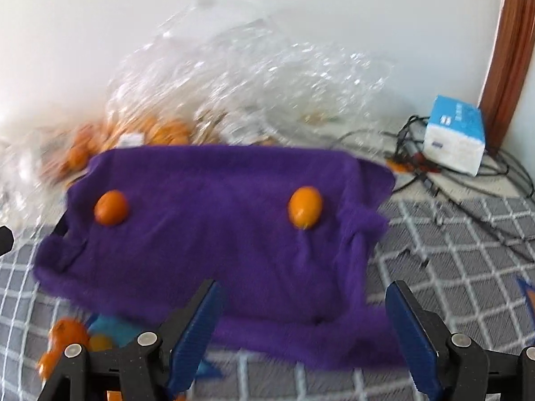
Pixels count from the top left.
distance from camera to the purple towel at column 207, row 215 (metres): 0.28
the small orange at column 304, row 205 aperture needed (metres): 0.03
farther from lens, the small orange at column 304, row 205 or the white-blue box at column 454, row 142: white-blue box
